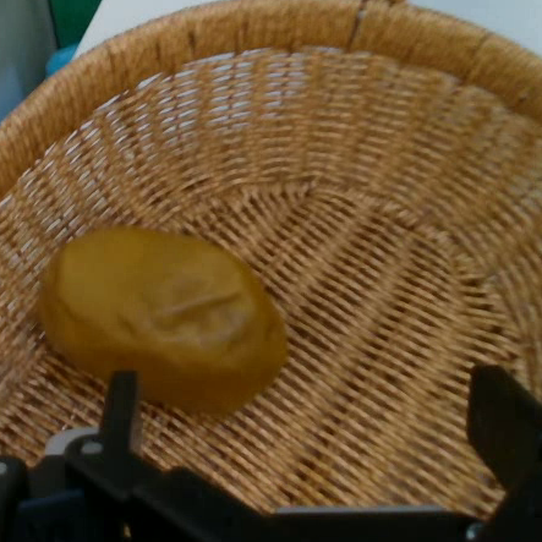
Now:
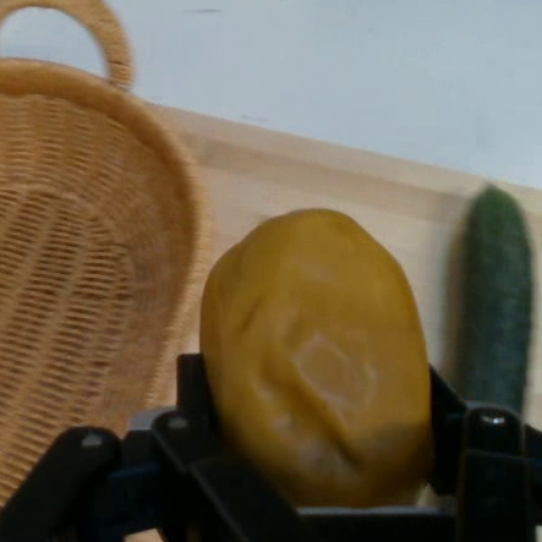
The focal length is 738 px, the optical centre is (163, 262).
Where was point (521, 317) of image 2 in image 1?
out of view
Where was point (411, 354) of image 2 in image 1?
out of view
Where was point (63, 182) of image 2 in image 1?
[425, 209]
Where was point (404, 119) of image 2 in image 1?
out of view
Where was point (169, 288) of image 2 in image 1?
out of view
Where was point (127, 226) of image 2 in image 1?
[521, 307]
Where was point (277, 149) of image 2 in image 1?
out of view
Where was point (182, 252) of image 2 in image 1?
out of view
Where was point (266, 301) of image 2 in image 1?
out of view
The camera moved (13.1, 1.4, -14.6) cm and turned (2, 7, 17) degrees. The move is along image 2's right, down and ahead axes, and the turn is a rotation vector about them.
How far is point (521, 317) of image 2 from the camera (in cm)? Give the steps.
Match in image 1: out of view, so can't triangulate
Depth ≈ 38.9 cm
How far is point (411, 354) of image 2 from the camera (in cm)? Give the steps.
Match in image 1: out of view, so can't triangulate
Depth ≈ 15.4 cm
